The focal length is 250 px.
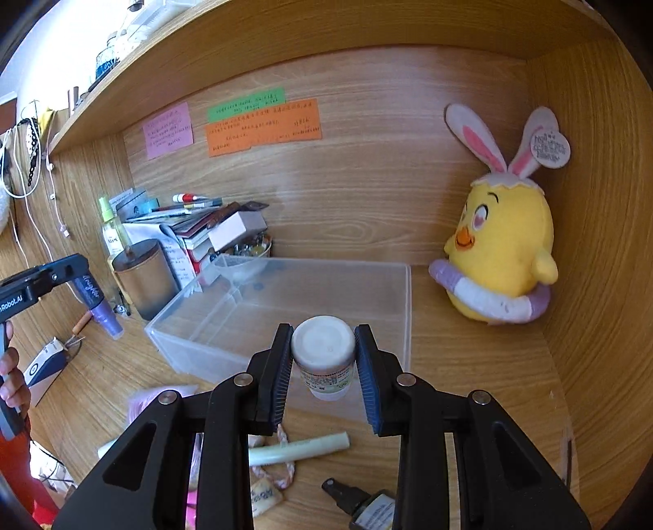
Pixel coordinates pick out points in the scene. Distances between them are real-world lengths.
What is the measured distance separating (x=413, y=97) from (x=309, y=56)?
15.7 cm

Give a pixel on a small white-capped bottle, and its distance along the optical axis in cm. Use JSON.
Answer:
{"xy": [323, 355], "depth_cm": 10.3}

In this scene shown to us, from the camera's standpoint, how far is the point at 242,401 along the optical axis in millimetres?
68

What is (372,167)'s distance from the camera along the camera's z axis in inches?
13.35

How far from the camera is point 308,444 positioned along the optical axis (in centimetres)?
17.0

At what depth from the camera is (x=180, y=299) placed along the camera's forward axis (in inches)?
10.47

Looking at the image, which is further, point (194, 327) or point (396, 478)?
point (194, 327)

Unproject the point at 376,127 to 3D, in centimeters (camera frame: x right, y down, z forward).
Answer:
(7.7, -20.0, 30.5)

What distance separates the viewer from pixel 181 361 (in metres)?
0.238

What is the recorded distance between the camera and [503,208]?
0.660 ft

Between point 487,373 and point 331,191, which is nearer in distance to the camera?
point 487,373

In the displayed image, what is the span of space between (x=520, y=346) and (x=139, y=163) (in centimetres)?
76.2

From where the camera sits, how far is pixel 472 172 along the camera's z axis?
11.70 inches

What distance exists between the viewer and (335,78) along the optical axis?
0.277m

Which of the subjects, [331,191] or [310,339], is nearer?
[310,339]

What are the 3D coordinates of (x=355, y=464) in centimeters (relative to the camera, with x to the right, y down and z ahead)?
(2.8, 16.1, 16.2)

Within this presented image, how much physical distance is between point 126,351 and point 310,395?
30.9cm

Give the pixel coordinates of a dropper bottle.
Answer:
(367,510)

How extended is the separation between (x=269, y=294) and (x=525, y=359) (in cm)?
35.3

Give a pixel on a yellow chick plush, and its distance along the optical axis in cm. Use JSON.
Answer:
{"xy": [502, 253], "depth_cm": 20.3}
